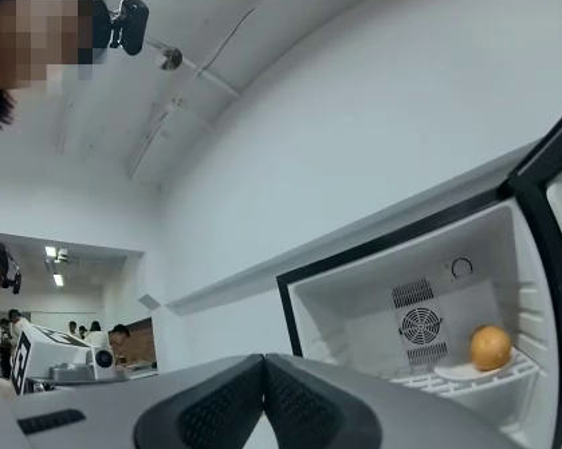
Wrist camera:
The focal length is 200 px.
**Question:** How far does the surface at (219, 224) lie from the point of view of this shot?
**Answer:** 1.56 m

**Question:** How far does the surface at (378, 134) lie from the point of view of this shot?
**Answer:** 0.97 m

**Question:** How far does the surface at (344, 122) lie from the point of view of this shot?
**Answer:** 1.10 m

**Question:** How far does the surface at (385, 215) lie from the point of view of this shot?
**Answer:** 0.93 m

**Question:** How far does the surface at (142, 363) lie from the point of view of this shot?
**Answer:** 1.81 m

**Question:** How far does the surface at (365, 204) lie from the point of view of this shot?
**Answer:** 0.95 m

